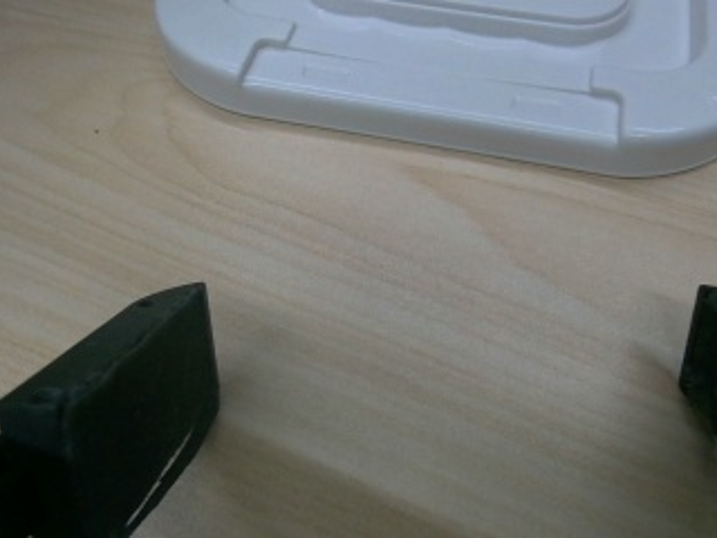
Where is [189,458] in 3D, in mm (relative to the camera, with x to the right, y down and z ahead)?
(-30, 34, 92)

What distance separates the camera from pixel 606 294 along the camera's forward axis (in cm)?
10.1

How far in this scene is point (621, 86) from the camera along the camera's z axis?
0.11 m

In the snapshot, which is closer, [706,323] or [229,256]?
[706,323]

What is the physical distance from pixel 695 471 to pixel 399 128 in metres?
0.10

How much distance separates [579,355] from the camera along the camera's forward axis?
9.6 centimetres

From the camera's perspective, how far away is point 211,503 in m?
0.09

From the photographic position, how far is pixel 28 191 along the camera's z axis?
5.03 inches

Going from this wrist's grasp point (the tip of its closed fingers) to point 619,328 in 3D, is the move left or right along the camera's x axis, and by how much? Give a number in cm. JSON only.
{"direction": "right", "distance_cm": 3.5}

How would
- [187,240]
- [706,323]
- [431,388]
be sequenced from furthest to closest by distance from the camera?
[187,240] → [431,388] → [706,323]

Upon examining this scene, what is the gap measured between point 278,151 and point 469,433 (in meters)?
0.08

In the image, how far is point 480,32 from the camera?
0.13m

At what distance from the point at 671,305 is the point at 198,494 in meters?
0.10

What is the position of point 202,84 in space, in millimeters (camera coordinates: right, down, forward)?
(-41, -49, 132)

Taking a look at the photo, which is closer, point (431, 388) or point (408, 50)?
point (431, 388)

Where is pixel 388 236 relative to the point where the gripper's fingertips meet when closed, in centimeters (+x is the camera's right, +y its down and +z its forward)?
(-1.2, -1.4, 0.2)

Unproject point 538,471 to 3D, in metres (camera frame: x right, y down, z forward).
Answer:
(0.033, 0.037, 0.086)

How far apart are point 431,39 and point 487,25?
0.052 ft

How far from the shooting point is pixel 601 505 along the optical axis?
8.3 cm

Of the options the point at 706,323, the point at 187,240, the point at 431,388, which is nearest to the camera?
the point at 706,323

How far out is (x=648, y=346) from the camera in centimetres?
9.5

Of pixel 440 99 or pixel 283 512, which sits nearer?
pixel 283 512

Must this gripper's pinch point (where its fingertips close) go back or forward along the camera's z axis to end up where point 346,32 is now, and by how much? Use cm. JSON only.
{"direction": "forward", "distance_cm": 2.5}

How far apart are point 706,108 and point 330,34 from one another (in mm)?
97

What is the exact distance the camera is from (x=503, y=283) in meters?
0.10

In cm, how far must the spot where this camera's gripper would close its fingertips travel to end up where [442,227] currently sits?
1.6

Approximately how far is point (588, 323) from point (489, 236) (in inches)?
1.13
